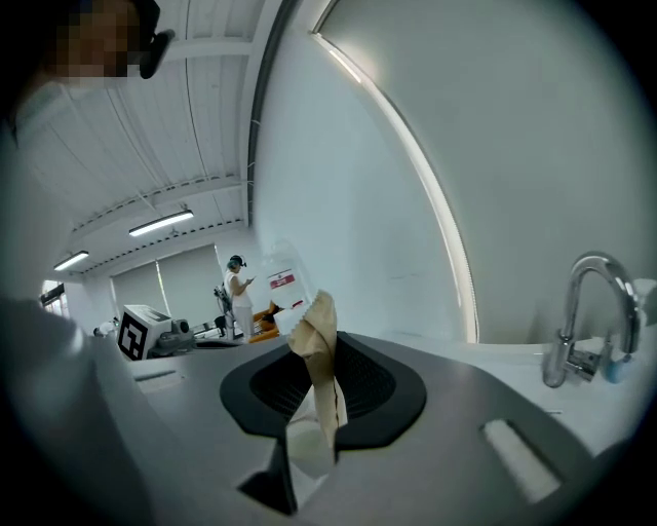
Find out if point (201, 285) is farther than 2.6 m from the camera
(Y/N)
Y
